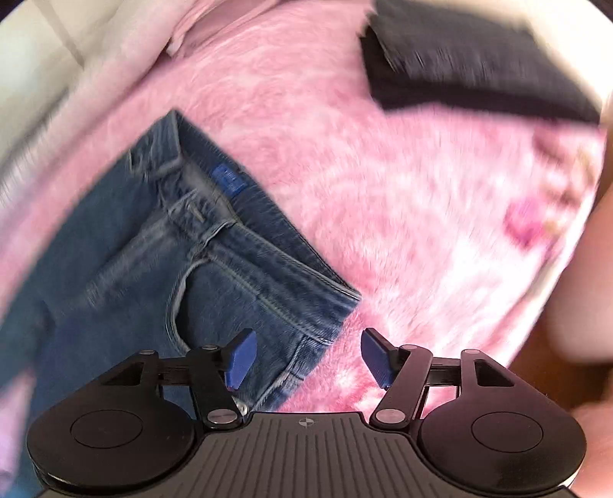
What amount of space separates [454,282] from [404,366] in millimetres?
162

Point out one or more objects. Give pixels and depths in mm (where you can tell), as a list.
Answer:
- jeans (161, 245)
- fluffy pink blanket (402, 184): 253 mm
- cream wall (34, 57)
- thick waistband (267, 238)

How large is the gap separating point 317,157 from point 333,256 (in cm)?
11.2

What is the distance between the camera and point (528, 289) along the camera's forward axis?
0.198m

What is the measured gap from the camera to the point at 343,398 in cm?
19.9

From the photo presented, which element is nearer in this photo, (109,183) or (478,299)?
(478,299)

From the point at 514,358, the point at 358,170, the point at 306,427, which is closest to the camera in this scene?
the point at 306,427

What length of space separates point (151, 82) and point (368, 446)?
0.736 metres

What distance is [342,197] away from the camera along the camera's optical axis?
0.258 metres

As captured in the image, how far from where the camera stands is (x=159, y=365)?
0.078m

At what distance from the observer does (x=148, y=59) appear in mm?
438

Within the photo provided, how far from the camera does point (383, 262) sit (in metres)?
0.231

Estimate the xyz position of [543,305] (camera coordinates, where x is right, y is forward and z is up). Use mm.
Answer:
(208, 189, -37)

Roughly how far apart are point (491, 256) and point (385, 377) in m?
0.186

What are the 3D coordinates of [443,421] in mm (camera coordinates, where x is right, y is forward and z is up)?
(30, 52, -36)

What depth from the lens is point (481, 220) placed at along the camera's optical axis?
0.227 meters

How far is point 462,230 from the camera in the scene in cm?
22.7

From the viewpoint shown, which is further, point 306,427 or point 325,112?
point 325,112
